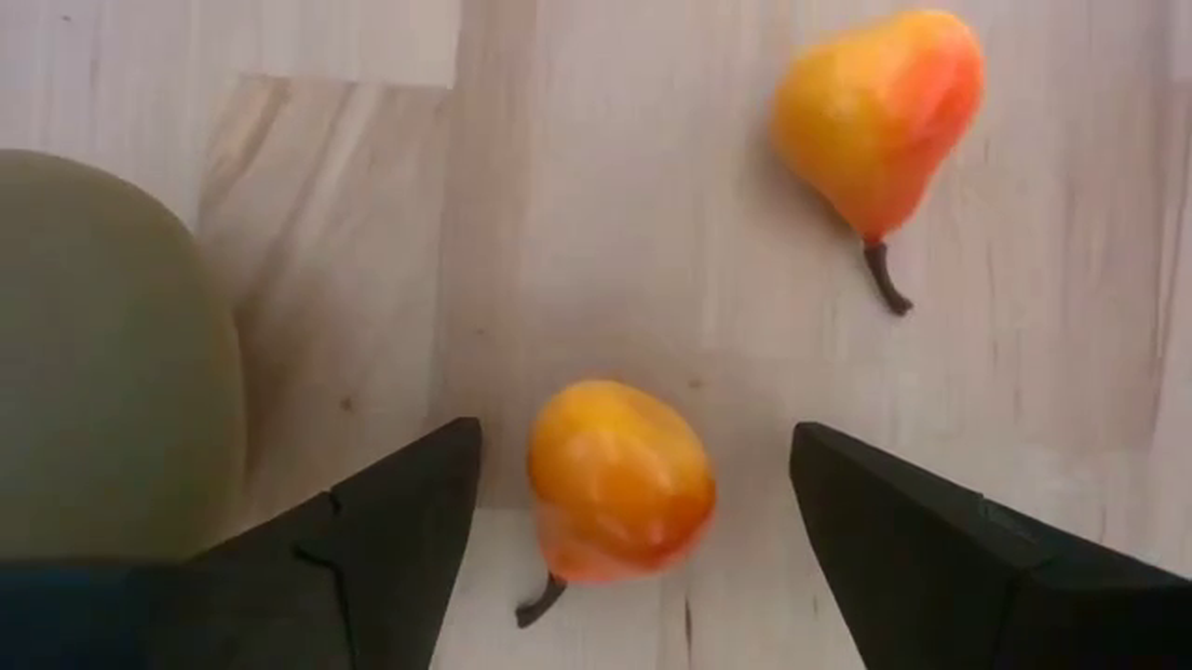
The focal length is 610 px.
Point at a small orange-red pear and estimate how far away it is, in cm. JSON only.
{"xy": [621, 479], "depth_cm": 8.6}
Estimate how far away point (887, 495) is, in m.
0.082
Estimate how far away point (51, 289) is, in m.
0.076
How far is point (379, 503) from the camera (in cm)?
7.0
